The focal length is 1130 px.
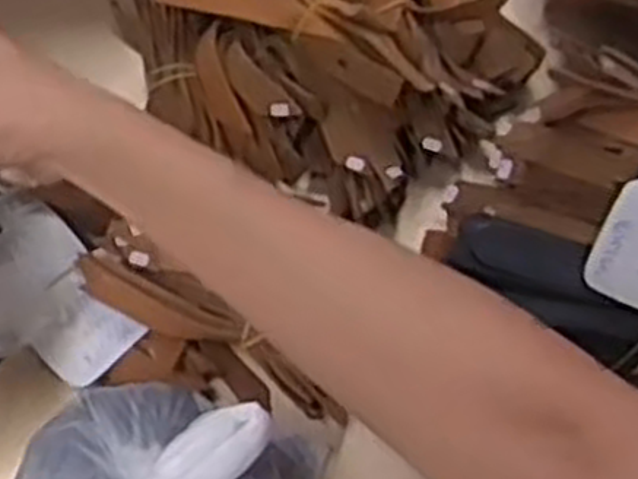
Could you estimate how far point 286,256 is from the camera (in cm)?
41.2

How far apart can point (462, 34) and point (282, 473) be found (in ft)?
0.804

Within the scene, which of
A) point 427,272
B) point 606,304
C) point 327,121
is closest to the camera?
point 427,272

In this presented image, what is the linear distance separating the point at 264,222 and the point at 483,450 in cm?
11.1

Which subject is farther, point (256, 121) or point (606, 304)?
point (256, 121)

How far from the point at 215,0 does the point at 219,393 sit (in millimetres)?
191

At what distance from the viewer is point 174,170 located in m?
0.421

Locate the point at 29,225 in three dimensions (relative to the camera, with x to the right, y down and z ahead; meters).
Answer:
(-0.140, -0.007, 0.539)

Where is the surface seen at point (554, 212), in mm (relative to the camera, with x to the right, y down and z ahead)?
(104, -12, 524)

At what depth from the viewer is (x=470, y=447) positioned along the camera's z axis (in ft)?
1.286

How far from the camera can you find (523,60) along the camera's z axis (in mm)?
586

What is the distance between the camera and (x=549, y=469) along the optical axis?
0.377 metres

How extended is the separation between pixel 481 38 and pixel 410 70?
6.0 cm

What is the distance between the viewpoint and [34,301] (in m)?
0.504

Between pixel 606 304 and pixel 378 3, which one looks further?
pixel 378 3

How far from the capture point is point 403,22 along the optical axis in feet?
1.891

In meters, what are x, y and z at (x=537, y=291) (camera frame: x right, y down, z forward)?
(0.092, 0.022, 0.495)

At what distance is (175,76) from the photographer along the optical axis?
0.561 meters

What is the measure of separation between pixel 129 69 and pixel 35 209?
10.2 centimetres

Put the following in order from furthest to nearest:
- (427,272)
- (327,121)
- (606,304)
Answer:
(327,121)
(606,304)
(427,272)

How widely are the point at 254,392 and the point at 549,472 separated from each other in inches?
7.28

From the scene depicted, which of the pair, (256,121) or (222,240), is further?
(256,121)

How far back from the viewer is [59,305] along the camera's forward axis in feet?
1.679
